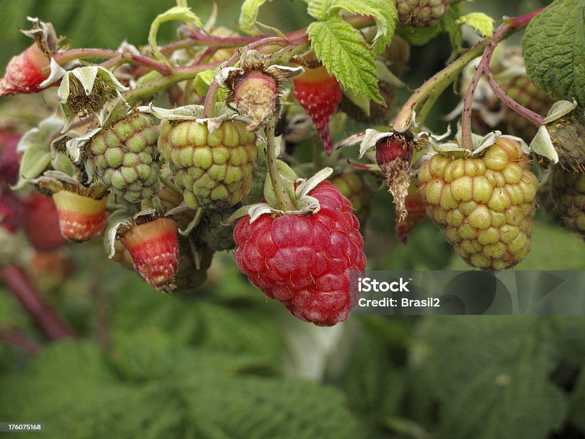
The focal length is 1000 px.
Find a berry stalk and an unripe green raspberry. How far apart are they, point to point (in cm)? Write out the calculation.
Berry stalk: pixel (487, 72), depth ~ 15.7 cm
Unripe green raspberry: pixel (483, 203), depth ~ 14.7 cm
Difference in the image plane ~ 2.1 cm
Depth difference = 15.7 - 14.7 = 1.0 cm
Total distance = sqrt(difference in the image plane**2 + depth difference**2) = sqrt(2.1**2 + 1.0**2) = 2.3 cm
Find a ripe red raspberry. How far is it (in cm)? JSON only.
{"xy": [305, 258], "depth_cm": 14.5}
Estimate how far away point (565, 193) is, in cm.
15.9
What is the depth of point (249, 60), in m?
0.14
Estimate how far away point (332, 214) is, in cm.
14.9
